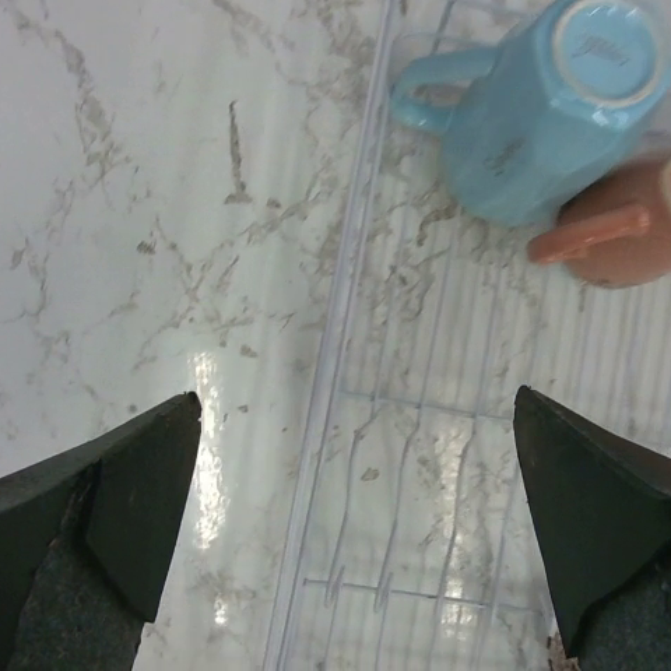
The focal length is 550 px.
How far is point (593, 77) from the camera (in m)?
0.213
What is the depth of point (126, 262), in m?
0.319
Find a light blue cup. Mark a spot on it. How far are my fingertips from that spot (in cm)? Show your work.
Where the fingertips would meet: at (355, 406), depth ≈ 14.9 cm
Light blue cup: at (559, 101), depth ≈ 21.4 cm
Forward = object depth - fingertip depth = 21.4 - 14.9 = 6.5 cm
Right of the fingertips ≈ 7.9 cm
Down from the fingertips ≈ -11.1 cm
Total distance = sqrt(forward^2 + right^2 + down^2) = sqrt(6.5^2 + 7.9^2 + (-11.1)^2) = 15.1 cm
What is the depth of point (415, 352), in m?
0.336
